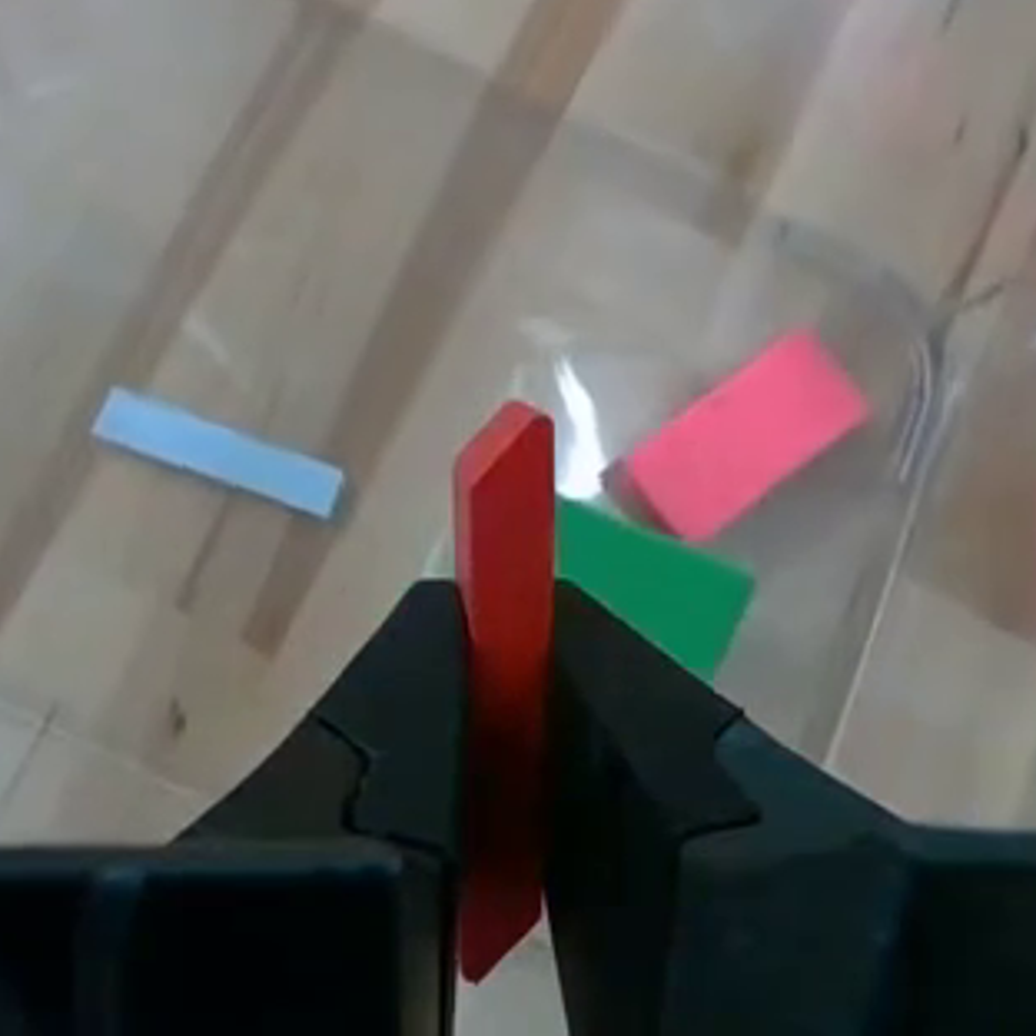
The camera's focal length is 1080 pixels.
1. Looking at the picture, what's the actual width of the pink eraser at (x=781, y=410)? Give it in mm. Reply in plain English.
For the pink eraser at (x=781, y=410), the width is 20 mm.
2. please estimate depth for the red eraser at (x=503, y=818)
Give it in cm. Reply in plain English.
The red eraser at (x=503, y=818) sits 9 cm from the camera.
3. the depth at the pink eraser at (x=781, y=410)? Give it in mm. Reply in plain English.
The z-distance from the camera to the pink eraser at (x=781, y=410) is 198 mm.
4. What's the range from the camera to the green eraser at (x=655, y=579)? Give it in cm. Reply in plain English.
The estimated depth of the green eraser at (x=655, y=579) from the camera is 18 cm.
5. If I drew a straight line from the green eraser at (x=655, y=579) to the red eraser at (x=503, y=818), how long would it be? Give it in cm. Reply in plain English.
Going straight from the green eraser at (x=655, y=579) to the red eraser at (x=503, y=818) covers 10 cm.
